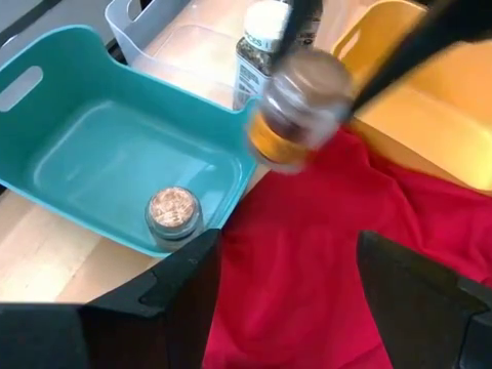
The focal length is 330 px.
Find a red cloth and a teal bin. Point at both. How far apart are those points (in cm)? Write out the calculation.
Red cloth: at (293, 322), depth: about 24.1 cm
Teal bin: at (79, 131), depth: about 32.1 cm
Difference across the image: about 25.0 cm
Depth difference = 32.1 - 24.1 = 8.0 cm
Distance = sqrt(difference across the image^2 + depth difference^2) = sqrt(25.0^2 + 8.0^2) = 26.2 cm
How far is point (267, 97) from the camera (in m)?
0.16
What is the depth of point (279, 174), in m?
0.31
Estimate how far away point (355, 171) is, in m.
0.30
